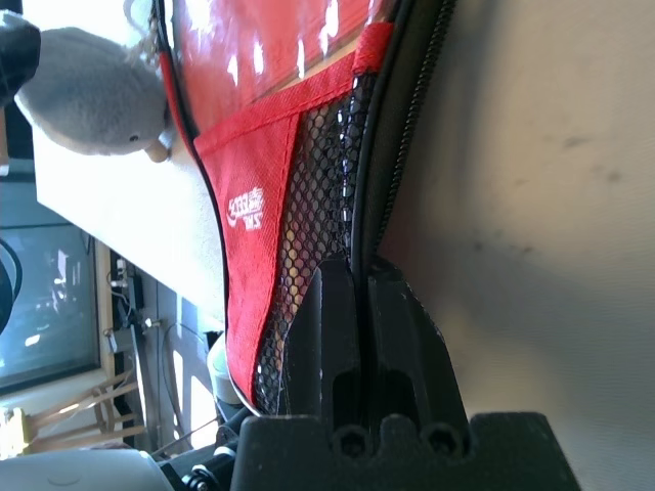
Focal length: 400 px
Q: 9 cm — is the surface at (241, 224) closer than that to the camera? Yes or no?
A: no
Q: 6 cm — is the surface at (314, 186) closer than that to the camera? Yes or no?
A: no
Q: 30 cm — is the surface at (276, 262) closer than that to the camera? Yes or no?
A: yes
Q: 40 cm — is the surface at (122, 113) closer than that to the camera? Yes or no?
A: yes
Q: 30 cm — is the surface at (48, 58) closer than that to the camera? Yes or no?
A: yes
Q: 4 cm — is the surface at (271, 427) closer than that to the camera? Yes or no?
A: no
